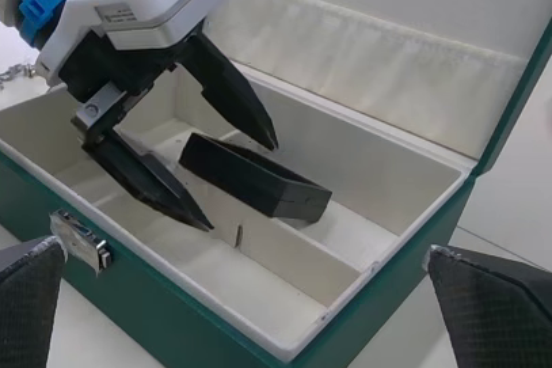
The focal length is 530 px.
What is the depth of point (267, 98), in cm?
34.7
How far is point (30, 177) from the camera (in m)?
0.260
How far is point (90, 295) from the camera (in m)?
0.272
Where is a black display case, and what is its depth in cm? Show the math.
Location: (257, 178)
Endpoints: (186, 144), (321, 215)
Size in the image = √((321 - 186)² + (215 - 144)²) = 153 px
Real size ≈ 8.8 cm
Depth = focal length · real size / size in the image = 530 · 8.8 / 153 = 30.5 cm
